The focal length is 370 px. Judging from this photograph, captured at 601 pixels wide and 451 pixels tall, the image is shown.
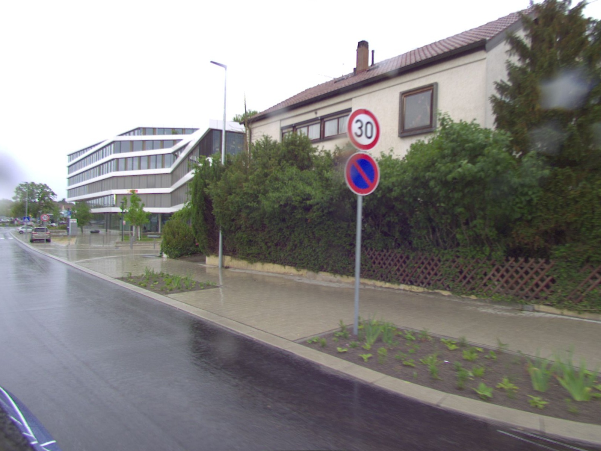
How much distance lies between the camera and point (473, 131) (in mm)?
6350

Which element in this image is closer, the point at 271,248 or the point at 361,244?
the point at 361,244

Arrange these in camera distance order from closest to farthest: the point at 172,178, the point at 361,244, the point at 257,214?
the point at 361,244, the point at 257,214, the point at 172,178

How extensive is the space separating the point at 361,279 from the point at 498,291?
341 centimetres

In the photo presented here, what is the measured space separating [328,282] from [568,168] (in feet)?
19.9

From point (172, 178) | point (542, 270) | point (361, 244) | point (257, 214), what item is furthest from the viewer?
point (172, 178)

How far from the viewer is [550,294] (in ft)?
20.6

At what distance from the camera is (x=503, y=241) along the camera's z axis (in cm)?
695

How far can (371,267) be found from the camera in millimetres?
9345

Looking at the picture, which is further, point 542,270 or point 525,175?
point 542,270

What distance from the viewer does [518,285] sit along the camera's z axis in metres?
6.84

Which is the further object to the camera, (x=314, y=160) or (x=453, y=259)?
(x=314, y=160)

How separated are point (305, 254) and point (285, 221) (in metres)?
1.13

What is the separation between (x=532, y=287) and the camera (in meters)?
6.55

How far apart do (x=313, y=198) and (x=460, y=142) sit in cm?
404

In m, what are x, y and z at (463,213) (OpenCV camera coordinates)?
(3.18, -0.23, 7.21)

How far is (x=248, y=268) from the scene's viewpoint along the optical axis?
1391 centimetres

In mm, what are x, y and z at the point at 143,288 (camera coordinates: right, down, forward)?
(-4213, 1651, 10222)

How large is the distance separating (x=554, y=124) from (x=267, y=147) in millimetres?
9599

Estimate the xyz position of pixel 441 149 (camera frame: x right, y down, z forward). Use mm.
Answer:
(2577, -1347, 6772)

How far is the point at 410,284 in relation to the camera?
8.48 meters

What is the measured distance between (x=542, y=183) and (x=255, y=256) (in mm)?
9520

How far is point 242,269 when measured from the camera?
46.0 feet
